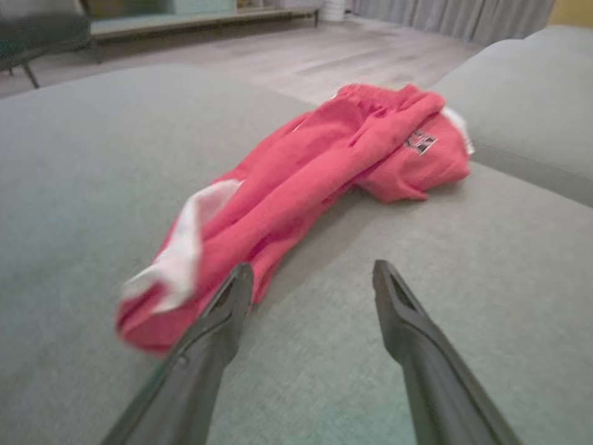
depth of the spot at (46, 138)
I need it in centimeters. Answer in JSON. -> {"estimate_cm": 32.4}
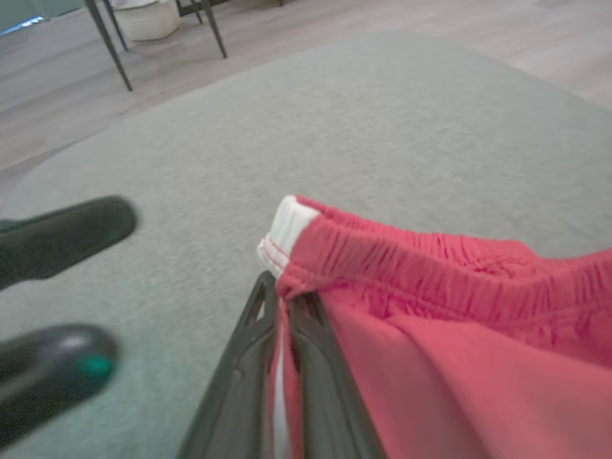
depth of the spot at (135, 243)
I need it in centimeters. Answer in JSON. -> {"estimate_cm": 20.0}
